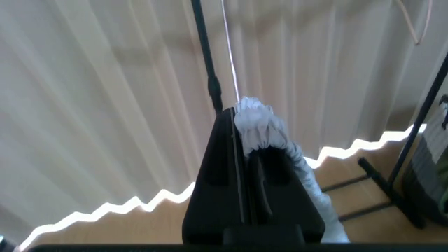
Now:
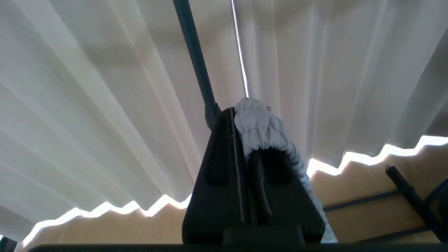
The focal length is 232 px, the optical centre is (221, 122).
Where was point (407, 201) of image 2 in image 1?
[376, 185]
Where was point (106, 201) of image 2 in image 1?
[107, 201]
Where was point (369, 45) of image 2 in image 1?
[327, 49]
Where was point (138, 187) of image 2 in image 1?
[140, 182]
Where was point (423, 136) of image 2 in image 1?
[384, 132]
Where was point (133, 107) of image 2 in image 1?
[143, 100]
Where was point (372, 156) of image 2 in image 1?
[344, 148]
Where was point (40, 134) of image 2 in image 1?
[61, 125]
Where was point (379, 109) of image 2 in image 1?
[344, 105]
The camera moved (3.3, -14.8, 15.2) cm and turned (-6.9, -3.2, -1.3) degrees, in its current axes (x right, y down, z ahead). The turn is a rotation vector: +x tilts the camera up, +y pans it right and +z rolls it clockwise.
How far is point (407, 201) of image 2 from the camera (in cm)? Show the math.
Same point in image 1: (376, 185)
Lens distortion: small
Corrected for the turn = (376, 185) rotated by (6.9, 3.2, 1.3) degrees = (390, 161)
Disparity in y = 161 − 201 = -40 px
Pixels from centre = 161 − 122 = 39 px
Depth = (focal length × move down − pixels from centre × move ahead) ÷ disparity = (232 × (-14.8) − 39 × 15.2) ÷ (-40) = (-3433.6 − 592.8) ÷ (-40) = -4026.4 ÷ (-40) = 100.7 cm
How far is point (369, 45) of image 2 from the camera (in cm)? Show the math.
Same point in image 1: (327, 49)
Lens distortion: small
Corrected for the turn = (327, 49) rotated by (6.9, 3.2, 1.3) degrees = (351, 17)
Disparity in y = 17 − 45 = -28 px
Pixels from centre = 17 − 122 = -105 px
Depth = (focal length × move down − pixels from centre × move ahead) ÷ disparity = (232 × (-14.8) − (-105) × 15.2) ÷ (-28) = (-3433.6 − (-1596)) ÷ (-28) = -1837.6 ÷ (-28) = 65.6 cm
